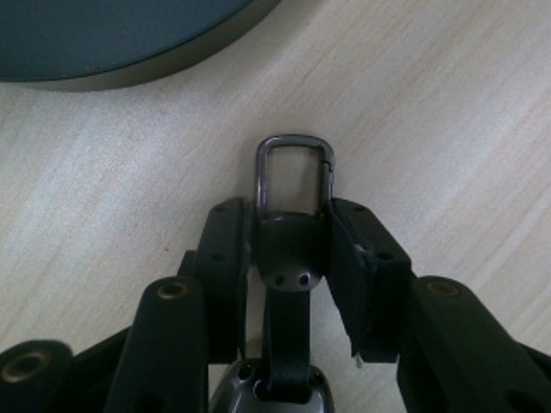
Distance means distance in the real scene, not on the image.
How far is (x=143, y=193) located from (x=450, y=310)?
79mm

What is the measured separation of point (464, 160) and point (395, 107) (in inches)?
1.08

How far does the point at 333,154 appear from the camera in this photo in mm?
106

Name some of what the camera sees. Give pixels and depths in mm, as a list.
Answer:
- dark key fob (284, 258): 89 mm
- metal clasp (295, 172): 107 mm

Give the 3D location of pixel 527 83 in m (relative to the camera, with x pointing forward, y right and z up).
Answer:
(0.112, 0.073, 0.036)

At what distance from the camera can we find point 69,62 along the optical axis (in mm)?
91

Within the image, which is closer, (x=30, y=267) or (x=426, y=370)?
(x=426, y=370)

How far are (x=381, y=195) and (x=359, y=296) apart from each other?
4.6 centimetres

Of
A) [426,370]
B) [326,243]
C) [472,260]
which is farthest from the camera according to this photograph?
[472,260]

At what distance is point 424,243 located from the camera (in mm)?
119

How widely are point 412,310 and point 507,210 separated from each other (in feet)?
0.24

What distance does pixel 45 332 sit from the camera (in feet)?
0.35

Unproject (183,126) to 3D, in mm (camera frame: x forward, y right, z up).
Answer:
(100, -25, 22)

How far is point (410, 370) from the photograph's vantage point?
0.07 metres

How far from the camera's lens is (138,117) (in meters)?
0.10

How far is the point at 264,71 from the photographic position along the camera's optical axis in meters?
0.10

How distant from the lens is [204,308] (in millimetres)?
64

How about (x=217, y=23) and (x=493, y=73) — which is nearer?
(x=217, y=23)
